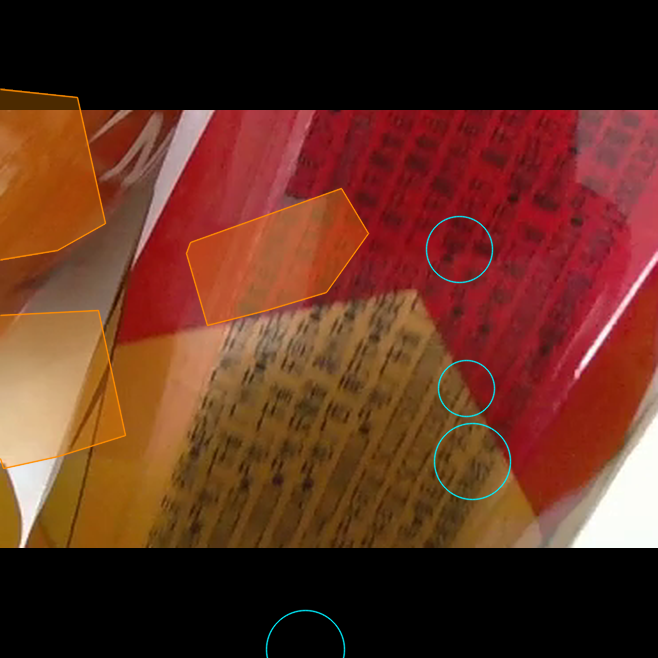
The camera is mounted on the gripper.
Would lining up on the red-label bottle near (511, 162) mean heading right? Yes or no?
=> yes
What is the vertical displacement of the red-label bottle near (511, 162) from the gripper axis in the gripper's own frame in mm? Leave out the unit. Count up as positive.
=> 51
